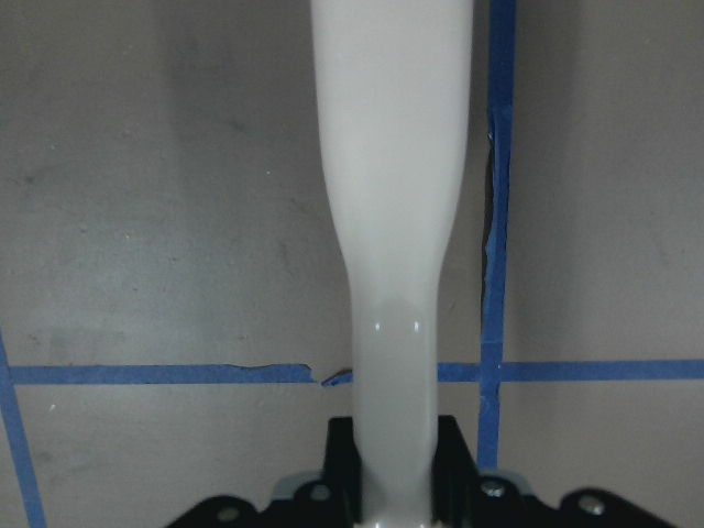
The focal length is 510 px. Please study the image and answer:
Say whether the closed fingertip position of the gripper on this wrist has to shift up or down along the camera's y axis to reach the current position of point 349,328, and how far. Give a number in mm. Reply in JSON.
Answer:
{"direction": "up", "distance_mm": 29}

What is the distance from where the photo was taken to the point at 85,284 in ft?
0.769

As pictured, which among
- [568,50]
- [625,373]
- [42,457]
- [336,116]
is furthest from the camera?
[42,457]

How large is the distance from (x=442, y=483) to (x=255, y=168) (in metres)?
0.143

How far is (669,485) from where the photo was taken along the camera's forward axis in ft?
0.814

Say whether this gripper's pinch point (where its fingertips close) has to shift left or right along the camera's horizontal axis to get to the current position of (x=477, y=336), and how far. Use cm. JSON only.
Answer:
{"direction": "right", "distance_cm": 4.4}

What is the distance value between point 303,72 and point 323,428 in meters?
0.163

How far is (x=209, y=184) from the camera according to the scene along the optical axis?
0.219m

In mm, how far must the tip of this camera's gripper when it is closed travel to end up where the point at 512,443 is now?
111

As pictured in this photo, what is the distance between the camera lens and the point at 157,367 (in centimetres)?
24.4

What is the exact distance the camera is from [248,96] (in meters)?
0.208

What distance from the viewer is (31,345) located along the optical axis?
24.5cm

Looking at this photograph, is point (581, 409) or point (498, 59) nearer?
point (498, 59)

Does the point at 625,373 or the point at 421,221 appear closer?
the point at 421,221

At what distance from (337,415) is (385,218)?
0.143 meters

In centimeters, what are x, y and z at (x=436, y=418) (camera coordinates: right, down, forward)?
(2.2, 4.2, 13.9)

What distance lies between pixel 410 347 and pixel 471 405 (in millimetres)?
122

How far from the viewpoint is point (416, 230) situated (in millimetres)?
133

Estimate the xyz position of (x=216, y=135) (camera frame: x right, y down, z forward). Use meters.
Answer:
(-0.057, -0.054, 0.213)

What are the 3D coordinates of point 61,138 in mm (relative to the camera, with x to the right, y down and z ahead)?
(-124, -54, 217)

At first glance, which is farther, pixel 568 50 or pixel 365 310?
pixel 568 50

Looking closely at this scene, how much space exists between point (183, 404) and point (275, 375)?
0.049 meters

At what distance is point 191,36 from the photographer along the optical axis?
0.667 feet

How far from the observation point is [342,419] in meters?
0.156

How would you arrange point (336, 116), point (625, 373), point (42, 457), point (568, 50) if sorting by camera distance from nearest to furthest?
point (336, 116), point (568, 50), point (625, 373), point (42, 457)

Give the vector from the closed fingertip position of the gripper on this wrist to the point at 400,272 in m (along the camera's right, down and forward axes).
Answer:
(0.000, -0.056, -0.027)

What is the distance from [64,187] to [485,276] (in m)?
0.188
